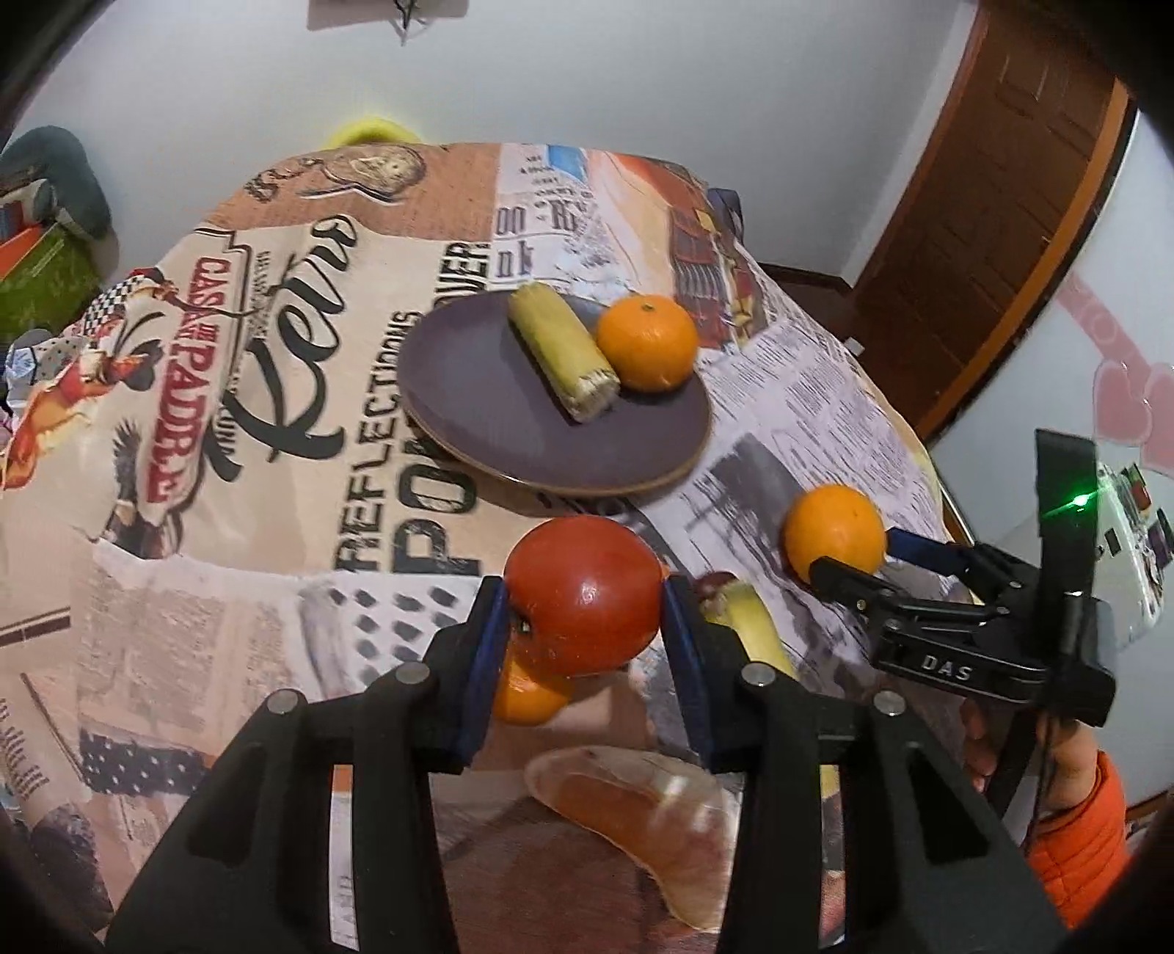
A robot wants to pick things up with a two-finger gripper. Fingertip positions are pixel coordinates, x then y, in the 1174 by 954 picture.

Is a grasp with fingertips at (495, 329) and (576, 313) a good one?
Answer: Yes

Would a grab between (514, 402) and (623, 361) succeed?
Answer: No

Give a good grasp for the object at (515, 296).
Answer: [[502, 361], [585, 317]]

